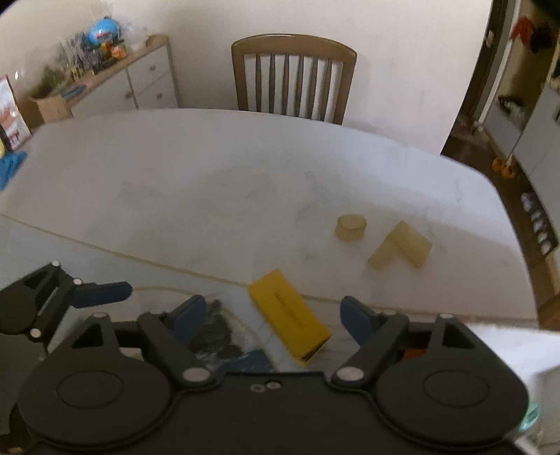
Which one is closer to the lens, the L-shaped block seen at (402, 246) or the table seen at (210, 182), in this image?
The L-shaped block
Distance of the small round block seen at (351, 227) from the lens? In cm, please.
Around 25.6 centimetres
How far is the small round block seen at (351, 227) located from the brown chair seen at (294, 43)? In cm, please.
Around 84.2 centimetres
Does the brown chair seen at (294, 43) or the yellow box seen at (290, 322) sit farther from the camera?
The brown chair
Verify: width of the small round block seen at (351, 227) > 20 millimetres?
Yes
